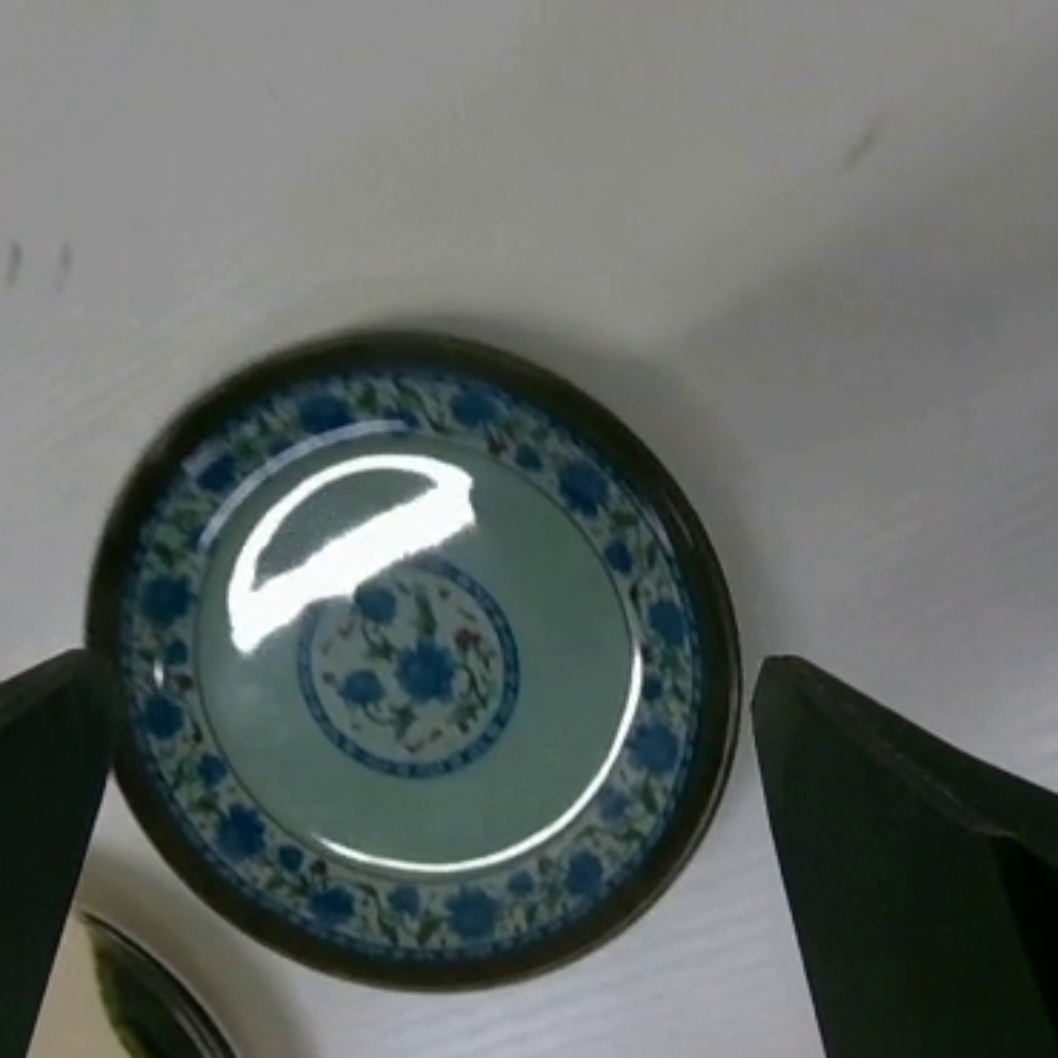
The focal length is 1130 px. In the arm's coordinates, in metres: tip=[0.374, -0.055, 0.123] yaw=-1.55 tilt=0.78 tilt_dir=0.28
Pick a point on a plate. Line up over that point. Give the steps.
Plate: at (413, 619)
Where the gripper would land: (567, 567)
Gap right in the picture ≈ -0.036 m
Gap up in the picture ≈ -0.013 m
Picture right, in the arm's axes = (cos(yaw), sin(yaw)) = (cos(-1.55), sin(-1.55)) = (0.021, -1.000)
Picture up, in the arm's axes = (-sin(yaw), cos(yaw)) = (1.000, 0.021)
Move = gap right * picture right + gap up * picture up = -0.036 * (0.021, -1.000) + (-0.013) * (1.000, 0.021) = (-0.014, 0.036) m
Target = tip + move = (0.374, -0.055) + (-0.014, 0.036) = (0.360, -0.019) m
Length of the move = sqrt((-0.014)^2 + 0.036^2) = 0.039 m
Lined up before the move (within 0.02 m)? 0.039 >= 0.02, so no
